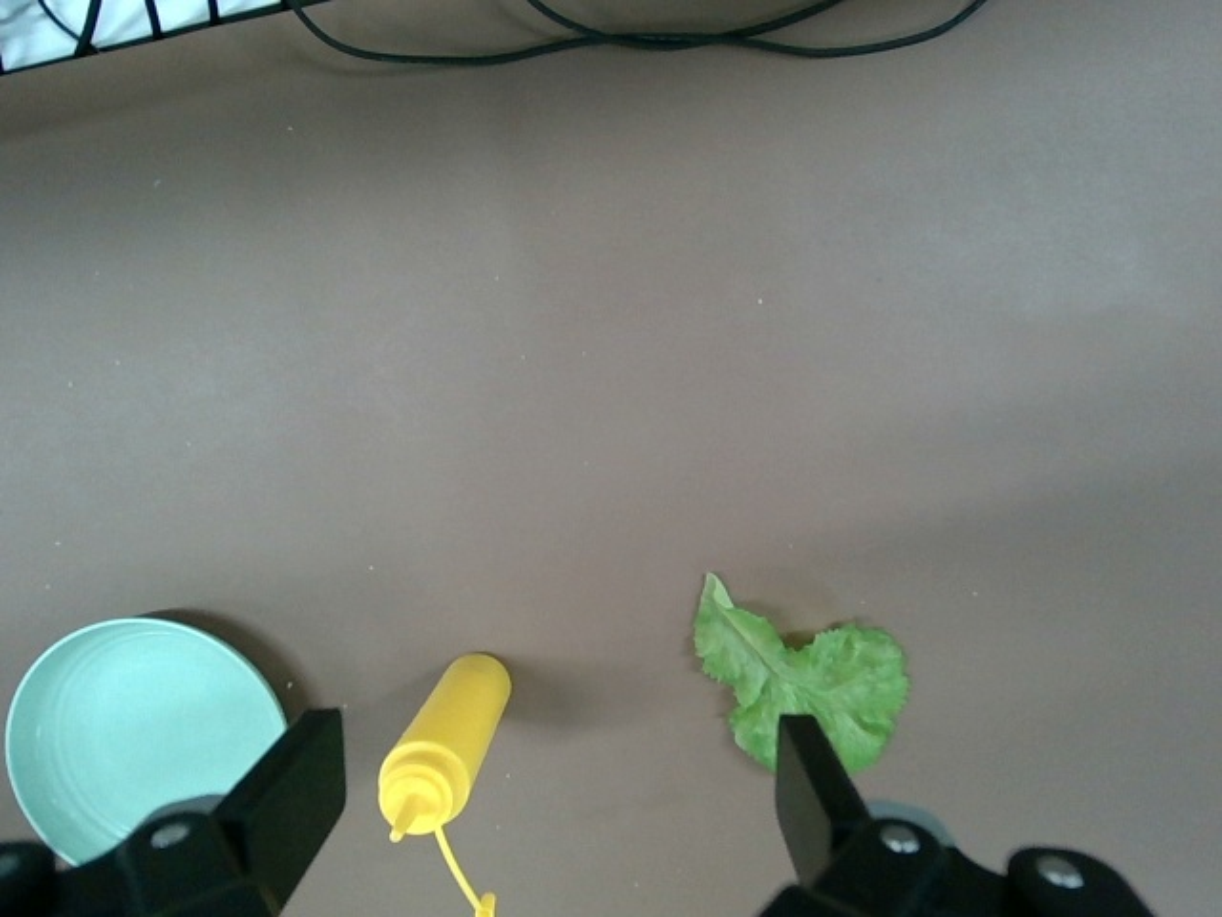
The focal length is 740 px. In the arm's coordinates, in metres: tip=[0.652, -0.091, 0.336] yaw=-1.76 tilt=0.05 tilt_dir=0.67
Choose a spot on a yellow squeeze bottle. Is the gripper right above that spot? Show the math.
Yellow squeeze bottle: pixel (430, 768)
Going straight down, the gripper lands at: (615, 510)
Offset right in the picture ≈ -0.092 m
Offset up in the picture ≈ -0.112 m
Picture right, in the arm's axes = (cos(yaw), sin(yaw)) = (cos(-1.76), sin(-1.76)) = (-0.188, -0.982)
Picture up, in the arm's axes = (-sin(yaw), cos(yaw)) = (0.982, -0.188)
Move = offset right × picture right + offset up × picture up = -0.092 × (-0.188, -0.982) + (-0.112) × (0.982, -0.188) = (-0.093, 0.111) m
Goal = tip + move = (0.652, -0.091) + (-0.093, 0.111) = (0.559, 0.020) m
Distance to move = √((-0.093)² + 0.111²) = 0.145 m
Lined up (within 0.02 m)? 0.145 ≥ 0.02, so no
